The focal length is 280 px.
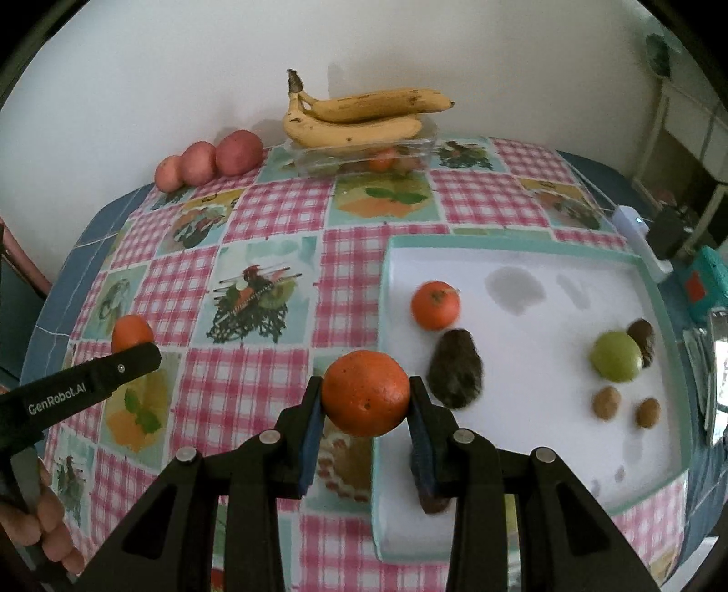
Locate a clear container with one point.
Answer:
[364, 157]

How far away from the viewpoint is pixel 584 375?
168mm

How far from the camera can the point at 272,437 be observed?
0.075 m

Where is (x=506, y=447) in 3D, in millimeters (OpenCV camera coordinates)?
(96, 90, 154)

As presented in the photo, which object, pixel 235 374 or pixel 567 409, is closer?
pixel 567 409

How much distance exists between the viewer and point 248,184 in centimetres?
34.9

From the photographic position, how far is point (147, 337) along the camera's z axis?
0.139 meters

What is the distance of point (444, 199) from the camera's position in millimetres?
275

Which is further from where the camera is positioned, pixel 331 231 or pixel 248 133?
pixel 248 133

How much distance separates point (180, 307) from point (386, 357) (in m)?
0.242

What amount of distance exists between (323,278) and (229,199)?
20.9 centimetres

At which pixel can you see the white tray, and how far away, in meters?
[523, 255], 0.219 meters

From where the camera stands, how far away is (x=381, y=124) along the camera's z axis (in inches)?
10.55

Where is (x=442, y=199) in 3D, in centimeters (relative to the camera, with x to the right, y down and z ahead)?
(8.6, -12.2, 27.6)

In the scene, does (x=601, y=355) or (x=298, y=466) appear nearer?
(x=298, y=466)

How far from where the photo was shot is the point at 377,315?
21.9 centimetres

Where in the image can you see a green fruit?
(617,356)

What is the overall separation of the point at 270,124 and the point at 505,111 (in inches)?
15.62

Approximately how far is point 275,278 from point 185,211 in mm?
233

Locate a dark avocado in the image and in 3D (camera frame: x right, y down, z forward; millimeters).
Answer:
(456,376), at (55, 37, 154)

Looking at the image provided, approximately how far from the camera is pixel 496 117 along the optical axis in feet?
1.113
